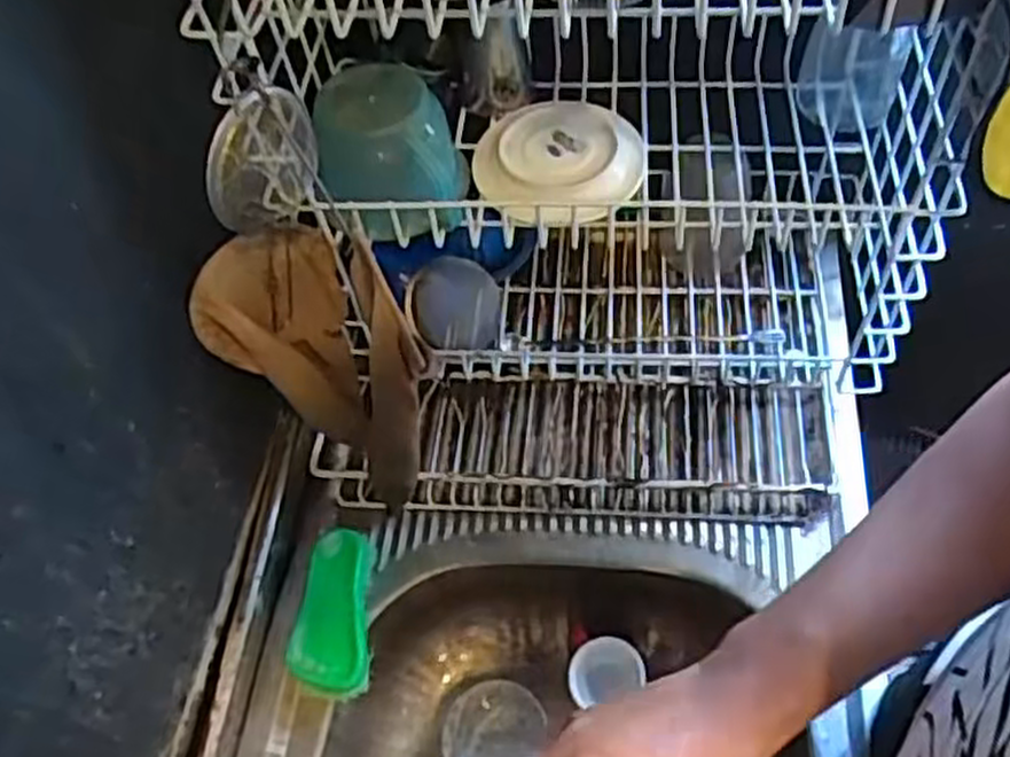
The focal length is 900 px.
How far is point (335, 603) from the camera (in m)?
0.679
